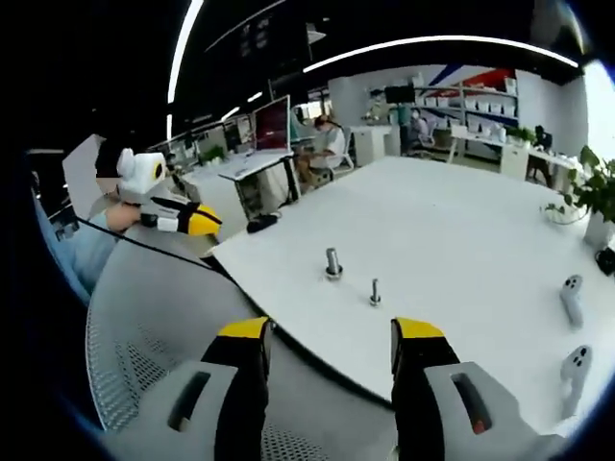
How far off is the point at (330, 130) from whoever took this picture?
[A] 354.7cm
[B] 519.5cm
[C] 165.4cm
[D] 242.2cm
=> D
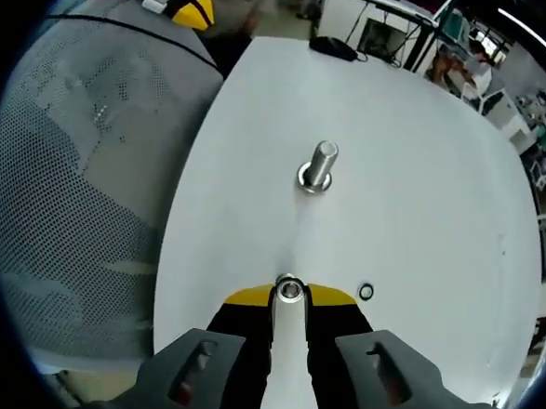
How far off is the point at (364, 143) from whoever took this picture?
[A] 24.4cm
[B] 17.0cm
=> A
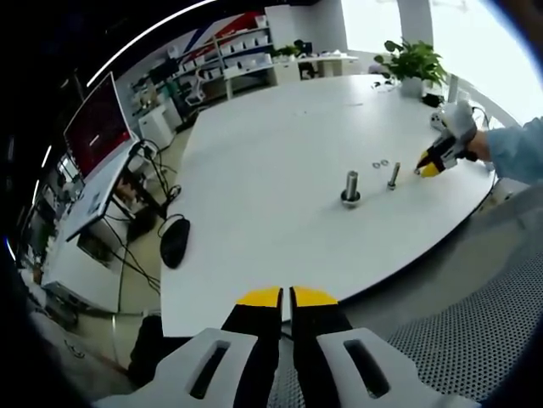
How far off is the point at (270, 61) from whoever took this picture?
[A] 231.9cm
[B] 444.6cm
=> A
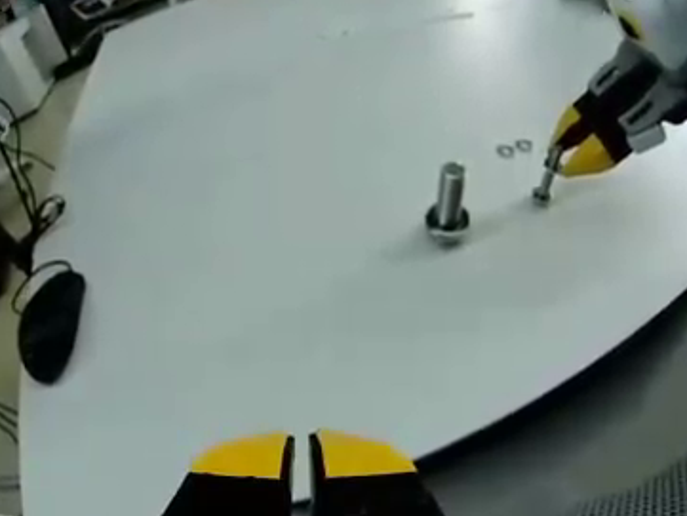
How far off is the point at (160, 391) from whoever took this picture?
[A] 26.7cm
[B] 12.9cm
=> A
